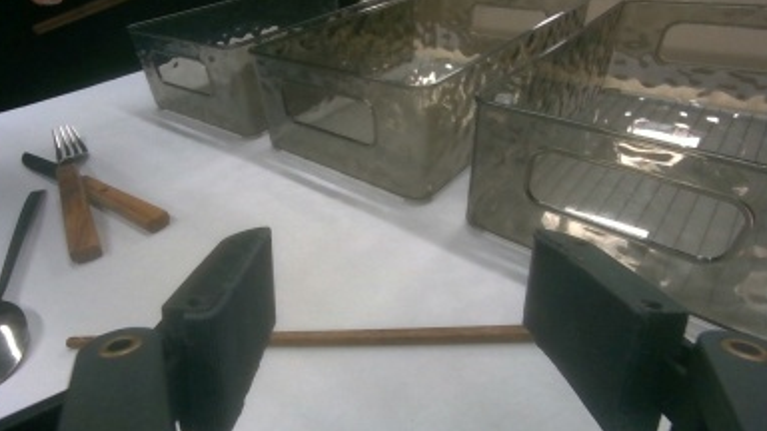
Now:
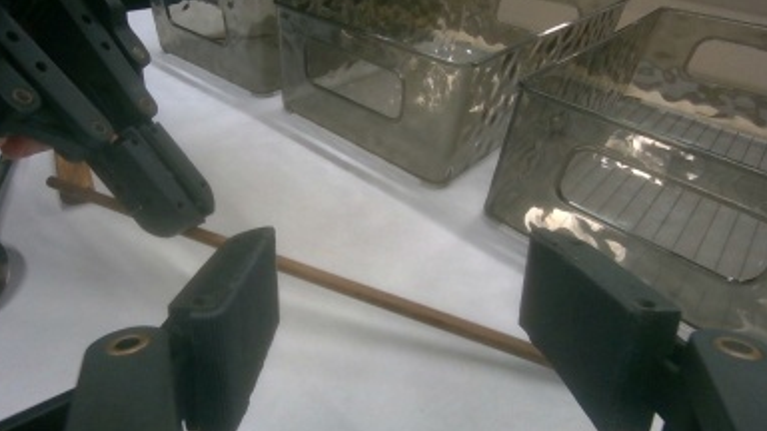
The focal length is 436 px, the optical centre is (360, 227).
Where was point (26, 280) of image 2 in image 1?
[44, 336]
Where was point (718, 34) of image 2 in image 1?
[683, 18]
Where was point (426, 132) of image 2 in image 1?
[401, 153]
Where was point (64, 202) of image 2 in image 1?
[74, 261]
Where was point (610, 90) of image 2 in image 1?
[584, 86]
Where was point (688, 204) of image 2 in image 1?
[670, 188]
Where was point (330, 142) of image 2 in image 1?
[317, 173]
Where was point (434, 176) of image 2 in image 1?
[416, 193]
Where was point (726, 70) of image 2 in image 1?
[697, 51]
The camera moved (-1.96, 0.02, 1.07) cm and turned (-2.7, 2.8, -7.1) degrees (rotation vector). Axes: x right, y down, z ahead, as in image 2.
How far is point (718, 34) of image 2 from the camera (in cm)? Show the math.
In image 1: (683, 18)
Lens distortion: small
Without the rotation = (683, 18) rotated by (2.7, -2.8, 7.1) degrees = (681, 40)
Disparity in x = 681 - 718 = -37 px
Pixels from centre = 681 - 360 = 321 px
Depth = (focal length * move right - pixels from centre * move ahead) / disparity = (436 * (-1.96) - 321 * 1.07) / (-37) = (-854.56 - 343.47) / (-37) = -1198.03 / (-37) = 32.4 cm
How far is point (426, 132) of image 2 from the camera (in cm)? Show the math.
In image 1: (401, 153)
Lens distortion: small
Without the rotation = (401, 153) rotated by (2.7, -2.8, 7.1) degrees = (390, 136)
Disparity in x = 390 - 426 = -36 px
Pixels from centre = 390 - 360 = 30 px
Depth = (focal length * move right - pixels from centre * move ahead) / disparity = (436 * (-1.96) - 30 * 1.07) / (-36) = (-854.56 - 32.1) / (-36) = -886.66 / (-36) = 24.6 cm
